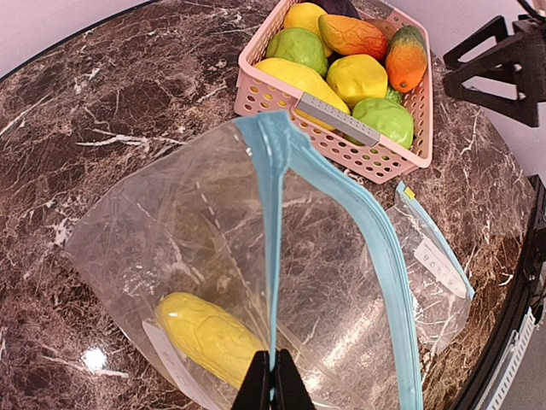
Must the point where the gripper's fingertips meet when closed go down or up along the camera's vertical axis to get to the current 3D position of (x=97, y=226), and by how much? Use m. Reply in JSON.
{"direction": "up", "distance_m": 0.035}

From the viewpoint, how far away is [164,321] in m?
0.19

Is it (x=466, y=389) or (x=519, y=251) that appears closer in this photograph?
(x=466, y=389)

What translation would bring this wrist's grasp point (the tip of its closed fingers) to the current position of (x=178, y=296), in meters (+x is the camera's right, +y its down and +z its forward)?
(-0.064, 0.010, 0.103)

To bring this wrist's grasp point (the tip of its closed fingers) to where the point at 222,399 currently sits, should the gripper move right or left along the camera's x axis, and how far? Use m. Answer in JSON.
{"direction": "left", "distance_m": 0.039}

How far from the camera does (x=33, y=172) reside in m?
0.23

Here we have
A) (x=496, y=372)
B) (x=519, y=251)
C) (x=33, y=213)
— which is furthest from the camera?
(x=519, y=251)

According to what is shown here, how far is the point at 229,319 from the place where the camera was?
19.3cm

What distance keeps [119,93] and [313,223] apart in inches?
10.14

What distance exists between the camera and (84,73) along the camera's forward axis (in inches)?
11.05

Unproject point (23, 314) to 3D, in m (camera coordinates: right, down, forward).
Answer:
(-0.225, 0.101, 0.194)

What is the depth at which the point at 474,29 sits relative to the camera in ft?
1.36

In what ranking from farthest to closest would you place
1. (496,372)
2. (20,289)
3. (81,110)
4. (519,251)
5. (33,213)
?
(519,251), (496,372), (81,110), (33,213), (20,289)

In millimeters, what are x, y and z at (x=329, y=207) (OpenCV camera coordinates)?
(68, 2, 305)

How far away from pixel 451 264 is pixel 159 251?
31.6cm

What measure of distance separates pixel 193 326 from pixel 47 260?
0.525 feet

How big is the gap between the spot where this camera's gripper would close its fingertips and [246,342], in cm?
10.2

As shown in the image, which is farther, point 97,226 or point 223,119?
point 223,119

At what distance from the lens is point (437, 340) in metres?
0.27

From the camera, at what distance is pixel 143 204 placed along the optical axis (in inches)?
10.12

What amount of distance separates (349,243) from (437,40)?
530 mm

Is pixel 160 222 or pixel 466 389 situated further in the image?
pixel 466 389

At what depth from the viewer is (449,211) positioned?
35.7 cm

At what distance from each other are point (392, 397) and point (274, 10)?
17.32 inches

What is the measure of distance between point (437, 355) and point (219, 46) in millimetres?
479

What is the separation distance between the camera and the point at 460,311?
0.28 metres

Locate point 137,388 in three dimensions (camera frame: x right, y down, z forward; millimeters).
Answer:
(-112, 159, 205)
